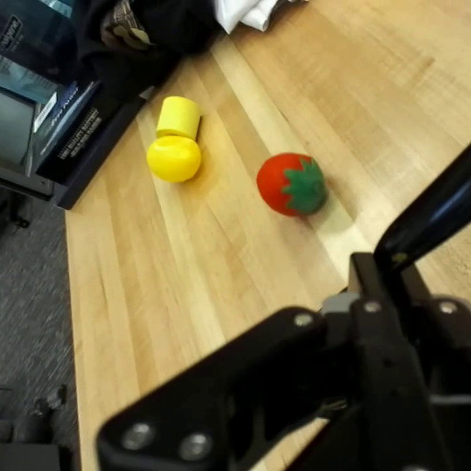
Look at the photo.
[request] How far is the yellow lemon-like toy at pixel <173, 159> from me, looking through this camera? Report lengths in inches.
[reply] The camera is 16.8 in from the yellow lemon-like toy at pixel <173, 159>.
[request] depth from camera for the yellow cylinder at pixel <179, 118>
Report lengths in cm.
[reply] Estimated at 45.5 cm.
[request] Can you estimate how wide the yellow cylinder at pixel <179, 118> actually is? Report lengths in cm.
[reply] Approximately 3.9 cm.
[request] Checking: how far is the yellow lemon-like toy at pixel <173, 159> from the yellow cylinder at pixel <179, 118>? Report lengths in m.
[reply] About 0.051 m, straight-line.
